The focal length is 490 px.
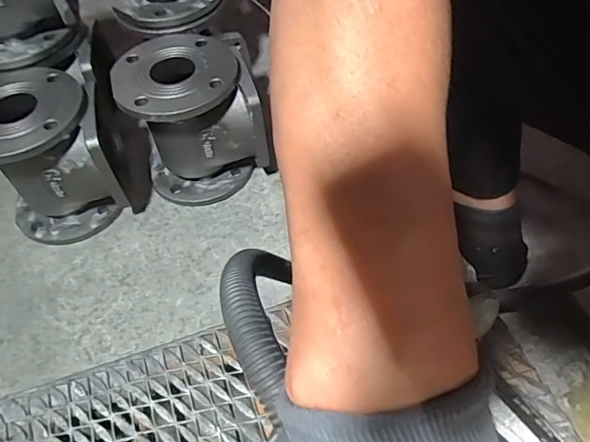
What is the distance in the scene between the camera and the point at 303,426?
0.16 meters

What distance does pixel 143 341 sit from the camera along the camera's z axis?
2.168ft

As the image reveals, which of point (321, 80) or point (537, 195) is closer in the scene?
point (321, 80)

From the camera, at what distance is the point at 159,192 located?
2.575ft

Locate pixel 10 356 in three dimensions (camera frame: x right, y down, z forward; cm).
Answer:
(-37.6, 17.8, 65.6)

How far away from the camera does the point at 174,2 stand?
0.70m

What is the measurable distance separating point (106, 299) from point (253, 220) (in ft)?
0.79

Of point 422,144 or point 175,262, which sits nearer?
point 422,144

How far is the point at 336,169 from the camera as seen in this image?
0.18 meters

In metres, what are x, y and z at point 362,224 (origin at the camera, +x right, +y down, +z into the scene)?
(0.024, 0.001, 0.172)

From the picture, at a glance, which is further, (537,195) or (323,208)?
(537,195)

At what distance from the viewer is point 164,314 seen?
681 mm

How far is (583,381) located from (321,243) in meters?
0.56

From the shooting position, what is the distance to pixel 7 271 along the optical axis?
73.0 cm

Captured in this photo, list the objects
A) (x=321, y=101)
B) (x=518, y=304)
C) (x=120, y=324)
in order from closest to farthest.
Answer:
(x=321, y=101) < (x=518, y=304) < (x=120, y=324)

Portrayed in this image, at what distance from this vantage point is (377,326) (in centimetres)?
16.0

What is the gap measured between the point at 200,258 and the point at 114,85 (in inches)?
10.44

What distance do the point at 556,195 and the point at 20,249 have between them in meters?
0.82

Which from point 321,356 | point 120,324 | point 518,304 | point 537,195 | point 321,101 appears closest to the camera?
point 321,356

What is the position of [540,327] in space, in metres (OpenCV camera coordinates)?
(0.309, 0.134, 0.616)

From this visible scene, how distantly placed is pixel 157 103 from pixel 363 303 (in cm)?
54.3

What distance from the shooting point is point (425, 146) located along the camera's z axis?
7.18 inches

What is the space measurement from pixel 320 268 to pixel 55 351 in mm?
600
